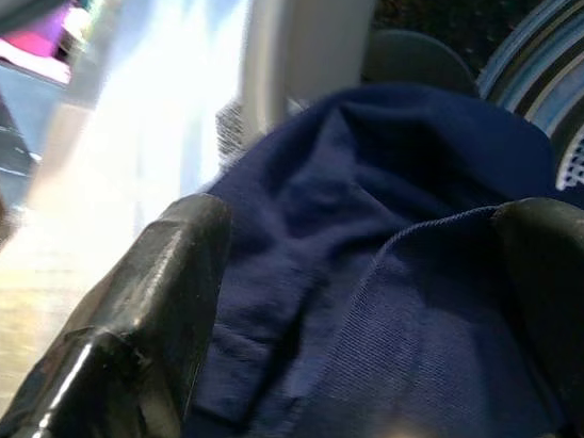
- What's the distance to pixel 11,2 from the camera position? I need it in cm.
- Estimated at 18.5 cm.
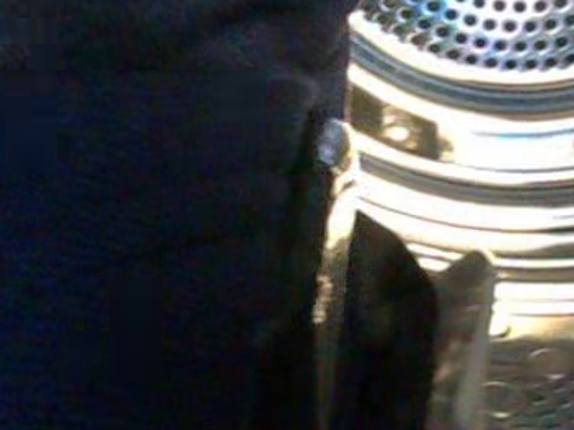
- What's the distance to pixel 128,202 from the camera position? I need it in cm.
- Estimated at 6.9 cm.
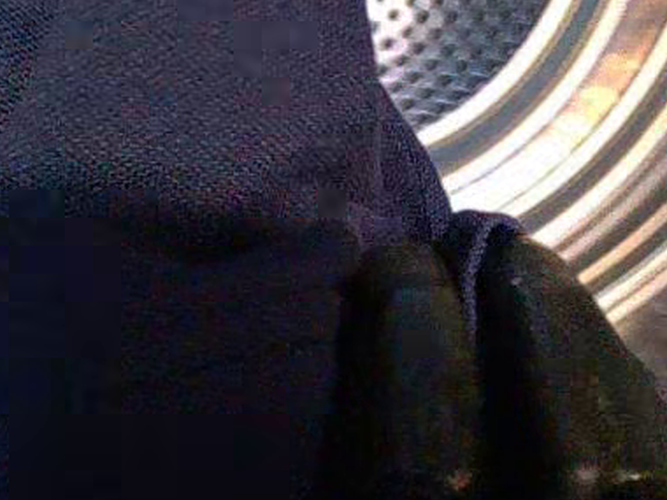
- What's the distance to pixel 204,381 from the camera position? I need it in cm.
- Estimated at 6.5 cm.
